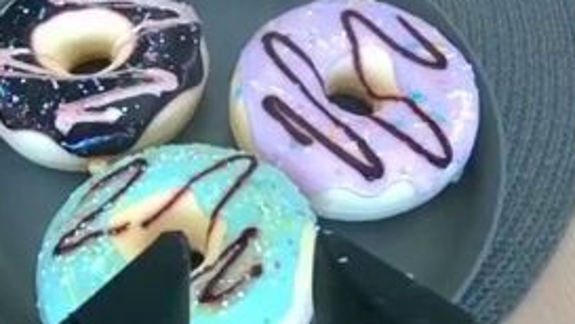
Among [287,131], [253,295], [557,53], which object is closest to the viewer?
[253,295]

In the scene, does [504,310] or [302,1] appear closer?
[504,310]

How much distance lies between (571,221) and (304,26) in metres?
0.114

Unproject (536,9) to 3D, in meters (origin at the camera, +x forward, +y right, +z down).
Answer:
(0.297, 0.101, -0.063)

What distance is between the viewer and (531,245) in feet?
0.793

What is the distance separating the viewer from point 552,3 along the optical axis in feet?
0.985

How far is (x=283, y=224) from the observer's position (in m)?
0.189

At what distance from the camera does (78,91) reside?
0.217m

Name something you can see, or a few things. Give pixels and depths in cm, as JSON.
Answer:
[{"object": "larger grey plate", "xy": [479, 207], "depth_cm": 22.6}, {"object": "green-iced donut", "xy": [236, 322], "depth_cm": 17.3}]

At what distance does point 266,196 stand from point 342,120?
0.042m

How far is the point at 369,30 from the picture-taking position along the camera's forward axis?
0.240 meters

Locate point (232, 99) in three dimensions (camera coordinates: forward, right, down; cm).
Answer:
(23.0, -1.9, -2.1)

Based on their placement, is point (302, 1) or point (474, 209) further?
point (302, 1)

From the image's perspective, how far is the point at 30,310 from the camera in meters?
0.203

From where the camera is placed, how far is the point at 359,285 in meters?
0.087

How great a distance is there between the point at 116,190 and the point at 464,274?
107 mm

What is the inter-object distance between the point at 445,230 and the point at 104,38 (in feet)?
0.441

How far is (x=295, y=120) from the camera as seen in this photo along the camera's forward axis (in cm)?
22.0
